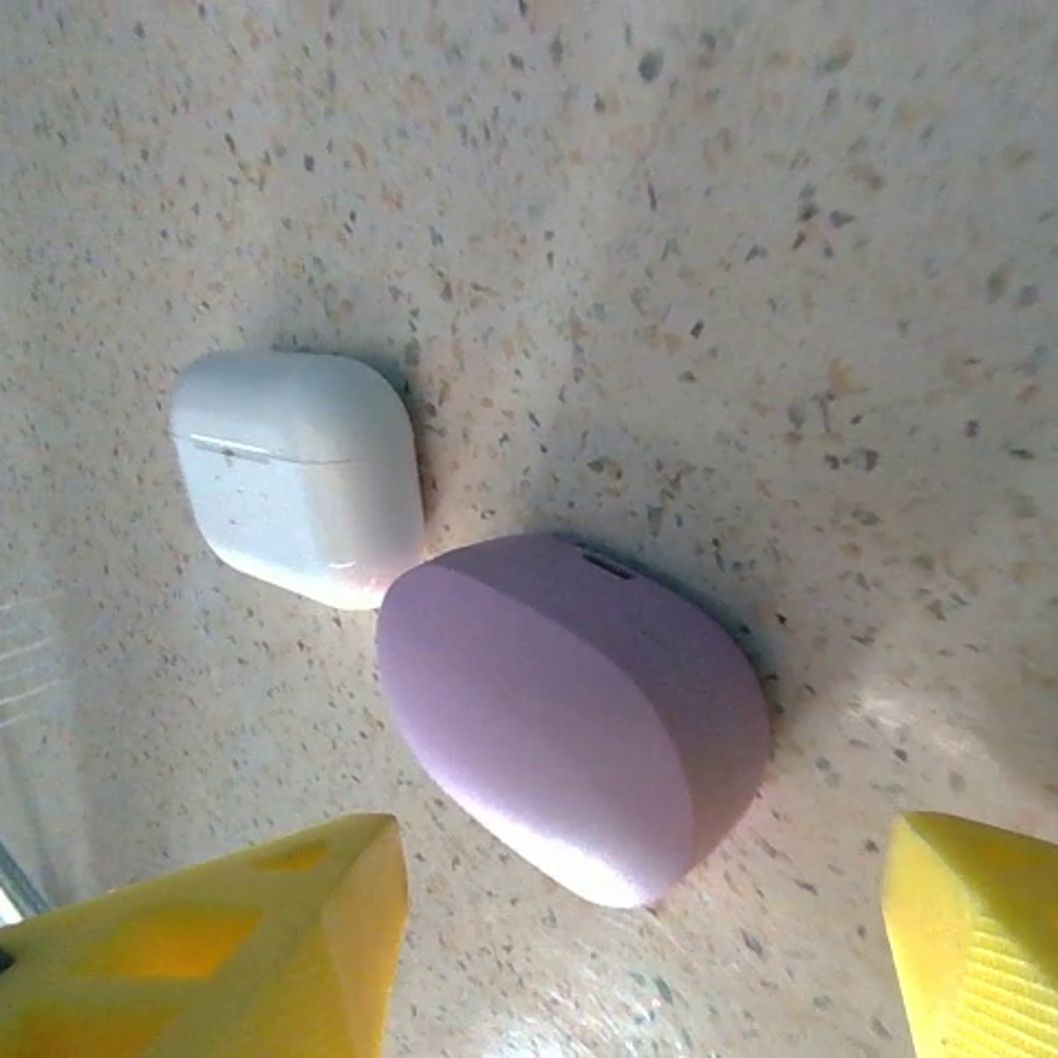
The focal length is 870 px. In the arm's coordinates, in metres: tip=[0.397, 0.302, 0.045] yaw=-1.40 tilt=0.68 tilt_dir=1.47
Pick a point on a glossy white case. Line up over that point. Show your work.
Glossy white case: pixel (300, 472)
Where the gripper would land: (702, 809)
Offset right in the picture: about -0.078 m
Offset up in the picture: about 0.031 m
Picture right, in the arm's axes = (cos(yaw), sin(yaw)) = (cos(-1.40), sin(-1.40)) = (0.170, -0.985)
Picture up, in the arm's axes = (-sin(yaw), cos(yaw)) = (0.985, 0.170)
Move = offset right * picture right + offset up * picture up = -0.078 * (0.170, -0.985) + 0.031 * (0.985, 0.170) = (0.017, 0.082) m
Goal = tip + move = (0.397, 0.302) + (0.017, 0.082) = (0.414, 0.384) m
Length of the move = sqrt(0.017^2 + 0.082^2) = 0.084 m
Lined up already (within 0.02 m)? 0.084 >= 0.02, so no
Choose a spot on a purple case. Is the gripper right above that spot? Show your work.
Purple case: pixel (574, 739)
Where the gripper would land: (702, 809)
Offset right in the picture: about -0.017 m
Offset up in the picture: about 0.005 m
Picture right, in the arm's axes = (cos(yaw), sin(yaw)) = (cos(-1.40), sin(-1.40)) = (0.170, -0.985)
Picture up, in the arm's axes = (-sin(yaw), cos(yaw)) = (0.985, 0.170)
Move = offset right * picture right + offset up * picture up = -0.017 * (0.170, -0.985) + 0.005 * (0.985, 0.170) = (0.002, 0.018) m
Goal = tip + move = (0.397, 0.302) + (0.002, 0.018) = (0.399, 0.320) m
Length of the move = sqrt(0.002^2 + 0.018^2) = 0.018 m
Lined up (within 0.02 m)? 0.018 < 0.02, so yes
